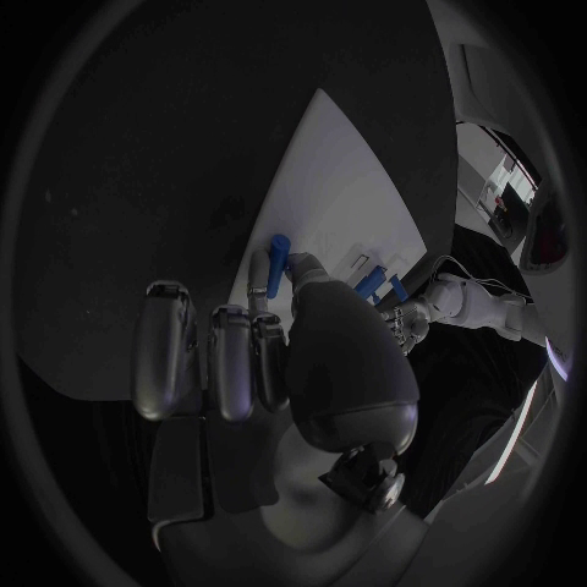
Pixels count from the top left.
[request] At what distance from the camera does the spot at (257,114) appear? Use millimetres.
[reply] Approximately 62 millimetres.
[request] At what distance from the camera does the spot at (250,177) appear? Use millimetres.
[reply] Approximately 85 millimetres.
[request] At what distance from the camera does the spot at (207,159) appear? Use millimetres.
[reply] Approximately 68 millimetres.
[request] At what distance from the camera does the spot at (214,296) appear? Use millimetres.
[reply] Approximately 147 millimetres.
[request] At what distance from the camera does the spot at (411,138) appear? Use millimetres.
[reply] Approximately 90 millimetres.
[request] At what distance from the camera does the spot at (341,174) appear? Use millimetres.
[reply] Approximately 97 millimetres.
